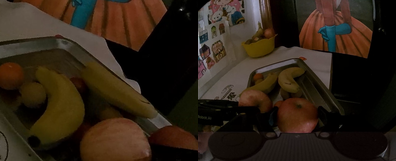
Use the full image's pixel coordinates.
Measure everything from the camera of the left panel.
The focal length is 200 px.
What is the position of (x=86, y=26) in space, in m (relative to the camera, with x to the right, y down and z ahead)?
(-0.051, -0.221, 0.813)

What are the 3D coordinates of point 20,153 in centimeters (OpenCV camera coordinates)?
(-6.9, 6.0, 15.9)

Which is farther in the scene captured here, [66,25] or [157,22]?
[157,22]

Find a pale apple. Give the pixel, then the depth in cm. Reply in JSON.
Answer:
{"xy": [116, 154], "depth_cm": 11.8}

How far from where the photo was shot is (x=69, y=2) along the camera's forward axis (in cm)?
73.2

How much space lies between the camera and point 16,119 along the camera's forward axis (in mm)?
170

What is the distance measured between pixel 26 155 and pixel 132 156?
0.096m

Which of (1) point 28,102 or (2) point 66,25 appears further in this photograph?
(2) point 66,25

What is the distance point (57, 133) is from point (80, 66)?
193 millimetres

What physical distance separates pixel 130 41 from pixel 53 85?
74.4cm

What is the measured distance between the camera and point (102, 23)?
2.701ft

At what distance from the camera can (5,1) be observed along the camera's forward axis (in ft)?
1.451

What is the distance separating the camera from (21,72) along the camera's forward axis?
8.17 inches

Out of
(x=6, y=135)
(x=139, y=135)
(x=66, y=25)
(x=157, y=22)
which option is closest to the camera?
(x=139, y=135)

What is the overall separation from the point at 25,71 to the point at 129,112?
0.143m

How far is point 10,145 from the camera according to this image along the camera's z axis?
0.524ft

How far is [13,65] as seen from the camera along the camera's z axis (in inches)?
8.28

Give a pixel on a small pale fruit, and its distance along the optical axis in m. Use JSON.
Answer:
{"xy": [32, 94], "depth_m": 0.199}

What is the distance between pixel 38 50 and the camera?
311 mm
